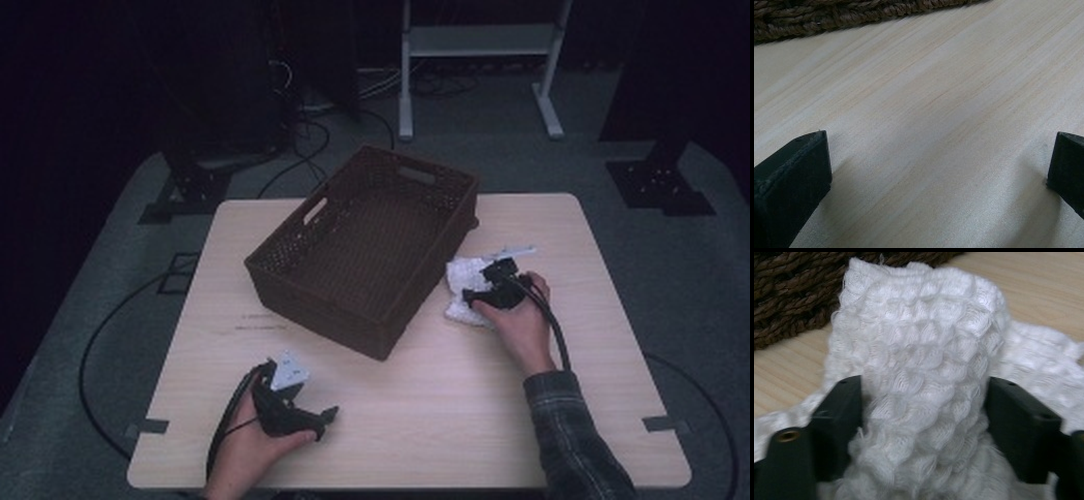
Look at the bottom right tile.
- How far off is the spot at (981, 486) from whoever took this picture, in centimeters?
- About 8.3 centimeters.
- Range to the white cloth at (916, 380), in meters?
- Looks like 0.077 meters.
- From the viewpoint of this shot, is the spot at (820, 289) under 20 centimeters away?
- yes
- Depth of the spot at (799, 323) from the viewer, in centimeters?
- It's roughly 12.0 centimeters from the lens.
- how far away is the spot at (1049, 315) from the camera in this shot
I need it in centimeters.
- 14.4 centimeters, roughly.
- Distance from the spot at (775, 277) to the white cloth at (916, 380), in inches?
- roughly 3.2 inches
